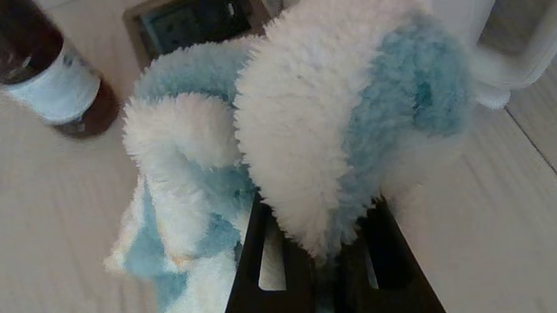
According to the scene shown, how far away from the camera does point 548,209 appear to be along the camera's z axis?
308mm

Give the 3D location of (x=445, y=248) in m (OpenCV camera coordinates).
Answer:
(0.125, 0.070, 0.307)

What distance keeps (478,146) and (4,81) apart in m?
0.367

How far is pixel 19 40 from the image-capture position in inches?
11.44

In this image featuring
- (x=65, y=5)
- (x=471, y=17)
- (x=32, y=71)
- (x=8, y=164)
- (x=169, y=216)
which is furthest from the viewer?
(x=65, y=5)

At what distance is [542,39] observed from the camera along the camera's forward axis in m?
0.234

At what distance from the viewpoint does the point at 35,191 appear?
0.379m

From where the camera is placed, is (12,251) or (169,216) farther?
(12,251)

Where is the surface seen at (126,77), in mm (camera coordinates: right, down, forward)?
(-154, -80, 423)

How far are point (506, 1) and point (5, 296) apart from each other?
43.4cm

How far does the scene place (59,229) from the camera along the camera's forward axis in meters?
0.358

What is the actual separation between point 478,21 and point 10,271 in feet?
1.342

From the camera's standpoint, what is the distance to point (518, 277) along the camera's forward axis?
29.3 centimetres

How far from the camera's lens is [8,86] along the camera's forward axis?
313 mm

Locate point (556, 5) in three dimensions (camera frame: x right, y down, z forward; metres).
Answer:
(0.143, -0.078, 0.214)

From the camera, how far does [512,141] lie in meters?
0.331

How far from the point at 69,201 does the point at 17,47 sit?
14.0 cm

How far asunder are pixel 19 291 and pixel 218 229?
294mm

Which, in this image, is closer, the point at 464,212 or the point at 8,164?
the point at 464,212

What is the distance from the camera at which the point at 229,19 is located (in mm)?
426

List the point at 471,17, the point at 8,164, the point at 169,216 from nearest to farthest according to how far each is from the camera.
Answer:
the point at 169,216 < the point at 471,17 < the point at 8,164

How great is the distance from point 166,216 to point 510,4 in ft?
0.806
